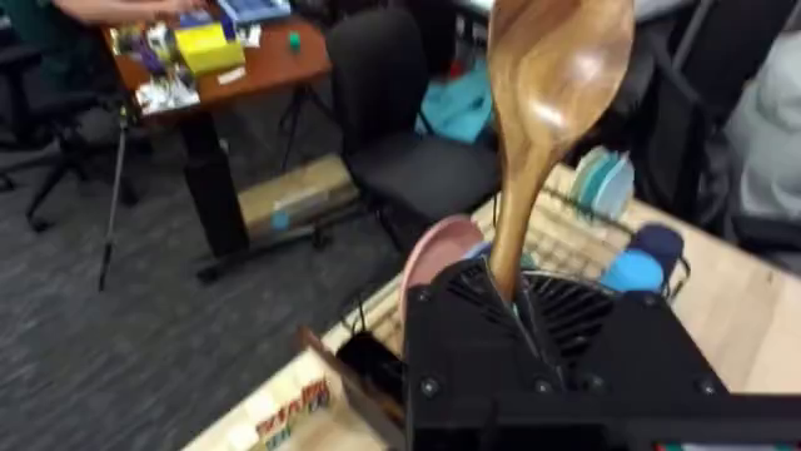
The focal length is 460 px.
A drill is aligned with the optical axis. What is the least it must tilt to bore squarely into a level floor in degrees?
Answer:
49
